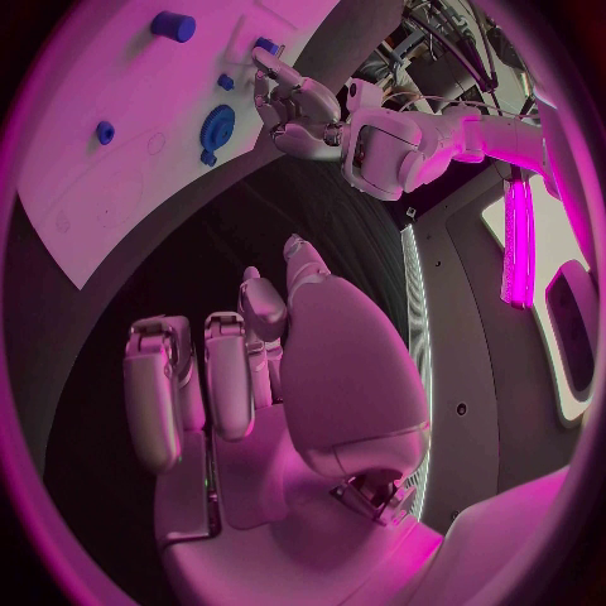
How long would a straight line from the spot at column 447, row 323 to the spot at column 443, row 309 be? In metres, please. 0.14
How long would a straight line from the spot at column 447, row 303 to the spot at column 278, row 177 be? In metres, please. 1.66
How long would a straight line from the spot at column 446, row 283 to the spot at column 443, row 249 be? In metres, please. 0.51
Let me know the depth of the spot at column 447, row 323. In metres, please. 1.13
